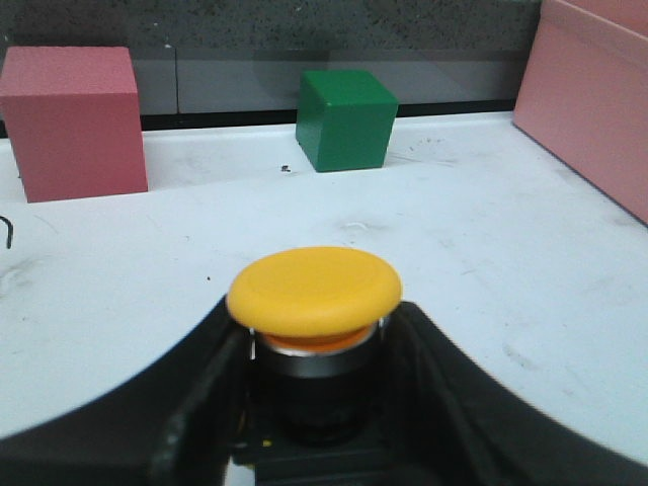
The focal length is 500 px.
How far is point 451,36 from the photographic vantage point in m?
0.368

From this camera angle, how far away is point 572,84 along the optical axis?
35.2 cm

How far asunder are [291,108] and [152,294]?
195mm

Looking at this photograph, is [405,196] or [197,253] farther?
[405,196]

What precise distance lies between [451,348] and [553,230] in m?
0.243

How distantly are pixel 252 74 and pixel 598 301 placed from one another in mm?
251

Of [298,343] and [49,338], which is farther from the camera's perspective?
[49,338]

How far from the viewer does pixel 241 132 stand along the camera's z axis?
1.138 feet

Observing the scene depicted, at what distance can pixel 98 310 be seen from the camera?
212 millimetres

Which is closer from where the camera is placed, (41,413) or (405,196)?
(41,413)

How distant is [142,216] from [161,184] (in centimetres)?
3.0

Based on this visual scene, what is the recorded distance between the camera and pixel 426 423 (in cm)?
8.6

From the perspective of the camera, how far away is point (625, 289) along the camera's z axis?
0.271 meters

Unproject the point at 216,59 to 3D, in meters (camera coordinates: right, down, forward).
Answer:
(-0.070, -0.104, 0.322)

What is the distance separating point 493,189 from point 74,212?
10.04 inches

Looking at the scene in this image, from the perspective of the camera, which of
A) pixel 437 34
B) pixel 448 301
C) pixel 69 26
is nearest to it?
pixel 448 301

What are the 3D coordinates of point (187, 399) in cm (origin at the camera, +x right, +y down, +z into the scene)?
(-2.0, 2.6, 7.3)

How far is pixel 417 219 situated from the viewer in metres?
0.297

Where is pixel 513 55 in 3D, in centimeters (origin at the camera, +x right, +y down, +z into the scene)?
(15.2, -13.3, 40.2)

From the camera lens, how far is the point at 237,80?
0.338m

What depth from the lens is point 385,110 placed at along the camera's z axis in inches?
12.08

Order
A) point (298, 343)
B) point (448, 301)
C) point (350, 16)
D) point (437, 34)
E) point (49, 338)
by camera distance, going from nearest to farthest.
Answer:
1. point (298, 343)
2. point (49, 338)
3. point (448, 301)
4. point (350, 16)
5. point (437, 34)
